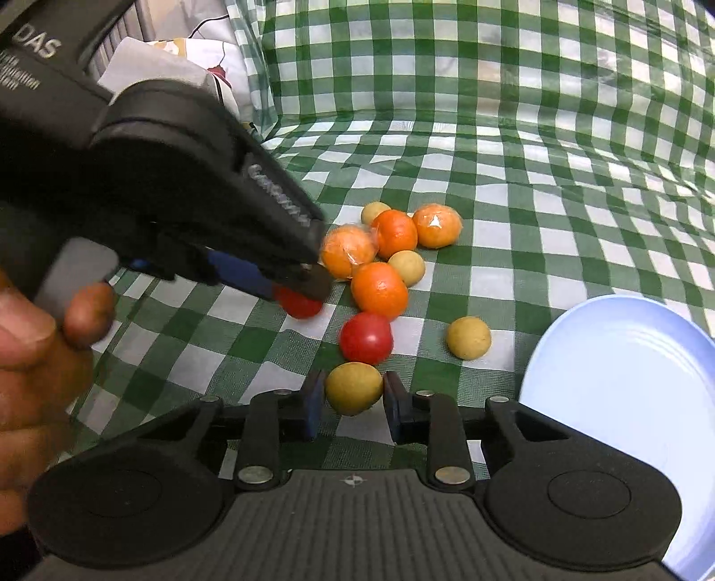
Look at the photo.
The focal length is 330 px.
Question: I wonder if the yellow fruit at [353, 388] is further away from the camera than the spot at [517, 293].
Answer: no

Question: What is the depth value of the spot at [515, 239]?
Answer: about 25.6 cm

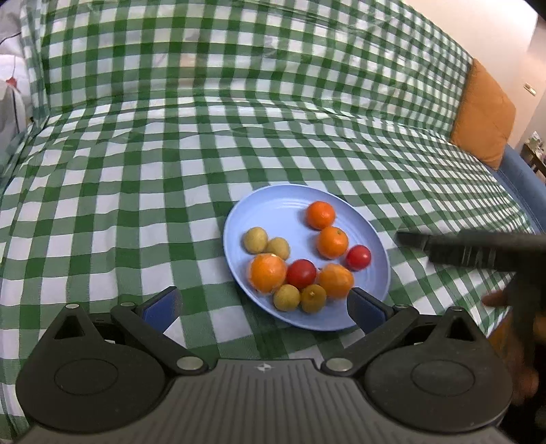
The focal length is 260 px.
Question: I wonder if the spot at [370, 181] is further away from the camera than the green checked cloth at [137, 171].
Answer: yes

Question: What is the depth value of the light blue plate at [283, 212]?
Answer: about 33.0 cm

